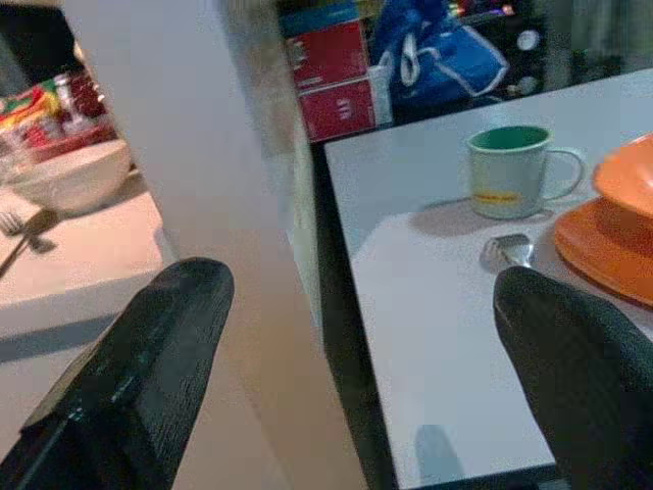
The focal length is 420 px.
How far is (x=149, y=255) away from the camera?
38.2 cm

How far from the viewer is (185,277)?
0.086 metres

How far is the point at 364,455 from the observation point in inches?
19.95

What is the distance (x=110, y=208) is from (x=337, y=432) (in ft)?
1.307

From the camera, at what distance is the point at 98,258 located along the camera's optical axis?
1.345 ft

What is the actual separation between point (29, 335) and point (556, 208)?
0.534 metres

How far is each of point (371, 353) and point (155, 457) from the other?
0.271m

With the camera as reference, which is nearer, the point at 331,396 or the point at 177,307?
the point at 177,307

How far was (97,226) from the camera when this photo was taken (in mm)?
494

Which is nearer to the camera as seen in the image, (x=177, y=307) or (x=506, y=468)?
(x=177, y=307)

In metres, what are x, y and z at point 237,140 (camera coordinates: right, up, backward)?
(-0.067, 0.076, -0.302)

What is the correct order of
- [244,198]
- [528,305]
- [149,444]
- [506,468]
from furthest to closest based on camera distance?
[244,198] > [506,468] > [528,305] > [149,444]

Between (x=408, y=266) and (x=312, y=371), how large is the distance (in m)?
0.142

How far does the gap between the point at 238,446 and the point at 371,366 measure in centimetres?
25.7

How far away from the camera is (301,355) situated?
0.409m

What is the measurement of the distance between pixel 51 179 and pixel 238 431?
375mm

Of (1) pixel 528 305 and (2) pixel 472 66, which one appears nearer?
(1) pixel 528 305

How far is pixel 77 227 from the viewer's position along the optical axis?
1.659 feet

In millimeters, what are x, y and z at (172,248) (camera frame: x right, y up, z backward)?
(-131, -3, -346)

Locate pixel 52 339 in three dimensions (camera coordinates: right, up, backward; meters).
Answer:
(-0.259, -0.089, -0.387)

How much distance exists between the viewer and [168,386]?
0.068 meters

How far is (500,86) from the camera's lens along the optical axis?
3.046 ft

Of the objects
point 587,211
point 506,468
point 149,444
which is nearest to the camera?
point 149,444
